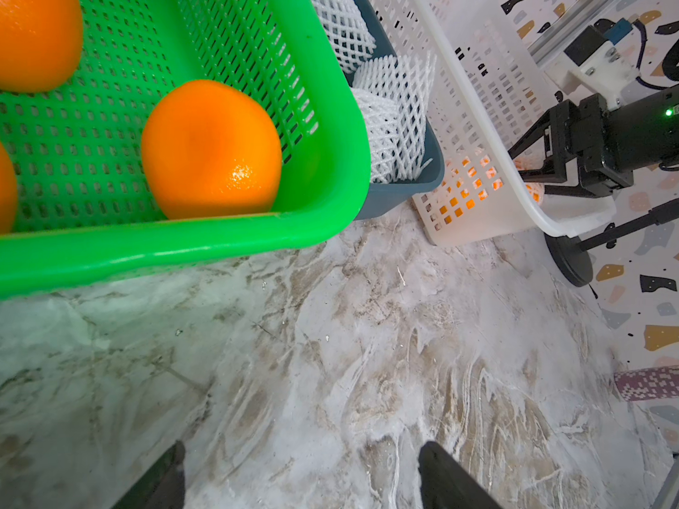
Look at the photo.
Query: Which image half, right or left, should the arm drop a lid in so it shares a side with the part of the green basket at x=231, y=37?
Result: left
Query: Suppose the gripper grabbed at its current spot and missed the bare orange at x=11, y=44; from the camera's view, was the bare orange at x=11, y=44 to the left or right of the miss?
Result: left
Query: Once the photo is flipped left to right, which side of the frame holds the bare orange at x=11, y=44, left or right?
Result: right
Query: If air were blown at the green basket at x=231, y=37 from the outside inward toward the photo's middle, which way would the green basket at x=231, y=37 be pushed, right or left?
Result: right
